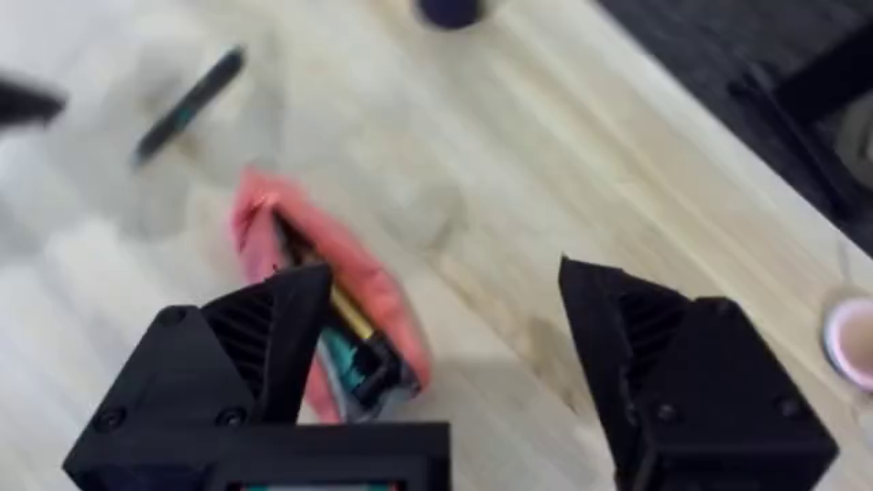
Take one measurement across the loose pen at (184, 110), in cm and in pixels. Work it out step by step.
Actual span ~ 14.4 cm
Opposite edges: (135, 160), (244, 51)
Span in the image = sqrt((244 - 135)**2 + (160 - 51)**2) = 154 px
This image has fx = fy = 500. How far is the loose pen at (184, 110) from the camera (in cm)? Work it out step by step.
Depth = focal length * actual span / span in the image = 500 * 14.4 / 154 = 46.8 cm
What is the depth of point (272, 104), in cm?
48.0
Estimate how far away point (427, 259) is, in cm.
46.0
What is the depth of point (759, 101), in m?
1.441
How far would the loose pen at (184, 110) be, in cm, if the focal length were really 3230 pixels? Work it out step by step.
Depth = focal length * actual span / span in the image = 3230 * 14.4 / 154 = 302.0 cm
